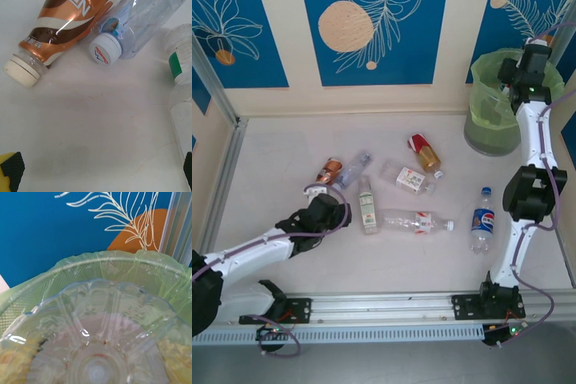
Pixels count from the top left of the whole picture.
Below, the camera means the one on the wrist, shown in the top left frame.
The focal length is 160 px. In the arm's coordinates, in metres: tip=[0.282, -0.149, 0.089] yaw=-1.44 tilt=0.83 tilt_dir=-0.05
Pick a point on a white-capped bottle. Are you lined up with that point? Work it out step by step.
White-capped bottle: pixel (141, 25)
Spot straight below the gripper: (89, 160)
Gap right in the picture: about 0.048 m
Gap up in the picture: about 0.134 m
Picture right, in the arm's axes = (cos(yaw), sin(yaw)) = (cos(-1.44), sin(-1.44)) = (0.130, -0.991)
Picture up, in the arm's axes = (-sin(yaw), cos(yaw)) = (0.991, 0.130)
Move = gap right * picture right + gap up * picture up = 0.048 * (0.130, -0.991) + 0.134 * (0.991, 0.130) = (0.139, -0.030) m
Target = tip + move = (0.282, -0.149) + (0.139, -0.030) = (0.421, -0.179) m
Length of the move = sqrt(0.139^2 + (-0.030)^2) = 0.142 m
Lined up (within 0.02 m)? 0.142 >= 0.02, so no
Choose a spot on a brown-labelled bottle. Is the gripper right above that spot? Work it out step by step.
Brown-labelled bottle: pixel (62, 20)
Spot straight below the gripper: (89, 160)
Gap right in the picture: about -0.033 m
Gap up in the picture: about 0.125 m
Picture right, in the arm's axes = (cos(yaw), sin(yaw)) = (cos(-1.44), sin(-1.44)) = (0.130, -0.991)
Picture up, in the arm's axes = (-sin(yaw), cos(yaw)) = (0.991, 0.130)
Move = gap right * picture right + gap up * picture up = -0.033 * (0.130, -0.991) + 0.125 * (0.991, 0.130) = (0.120, 0.049) m
Target = tip + move = (0.282, -0.149) + (0.120, 0.049) = (0.402, -0.100) m
Length of the move = sqrt(0.120^2 + 0.049^2) = 0.130 m
Lined up (within 0.02 m)? 0.130 >= 0.02, so no
